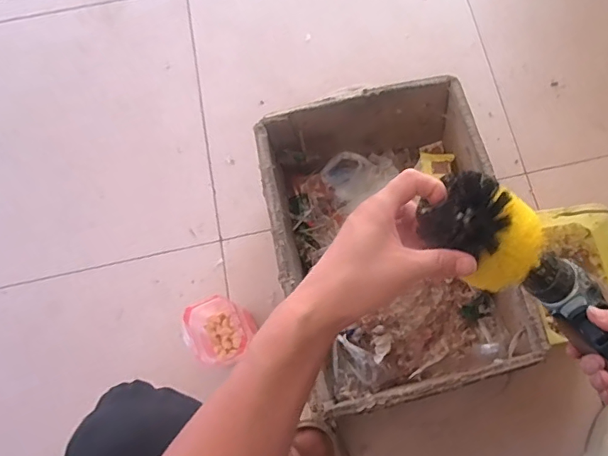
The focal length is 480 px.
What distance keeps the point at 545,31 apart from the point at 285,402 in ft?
3.135

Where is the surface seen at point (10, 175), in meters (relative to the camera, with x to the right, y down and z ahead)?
(-0.538, -0.097, 1.028)

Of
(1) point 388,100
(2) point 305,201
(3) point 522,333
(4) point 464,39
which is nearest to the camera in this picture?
(3) point 522,333

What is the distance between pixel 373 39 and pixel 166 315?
2.228 ft

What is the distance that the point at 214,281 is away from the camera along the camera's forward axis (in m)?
0.896

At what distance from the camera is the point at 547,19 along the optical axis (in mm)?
948

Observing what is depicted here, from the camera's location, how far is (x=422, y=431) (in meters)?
0.732

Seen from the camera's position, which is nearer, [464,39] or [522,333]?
[522,333]

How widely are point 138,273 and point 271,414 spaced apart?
2.196ft

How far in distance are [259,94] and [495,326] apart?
648 millimetres

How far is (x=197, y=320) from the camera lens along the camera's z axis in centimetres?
82.3

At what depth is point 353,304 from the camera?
0.334 meters

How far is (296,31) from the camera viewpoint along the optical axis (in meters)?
1.047

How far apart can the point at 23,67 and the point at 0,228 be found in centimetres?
34.3

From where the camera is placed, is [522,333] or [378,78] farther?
[378,78]

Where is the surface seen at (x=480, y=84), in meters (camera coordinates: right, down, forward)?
(0.360, -0.290, 0.927)

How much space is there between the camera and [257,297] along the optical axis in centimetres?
86.5

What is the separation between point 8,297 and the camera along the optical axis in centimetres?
94.8

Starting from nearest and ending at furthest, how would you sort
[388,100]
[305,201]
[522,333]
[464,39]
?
[522,333]
[388,100]
[305,201]
[464,39]

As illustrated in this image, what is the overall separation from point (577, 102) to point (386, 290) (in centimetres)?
77.9

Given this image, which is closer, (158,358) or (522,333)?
(522,333)

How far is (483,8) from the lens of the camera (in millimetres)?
979

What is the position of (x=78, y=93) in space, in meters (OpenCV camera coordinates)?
(-0.437, -0.268, 1.073)
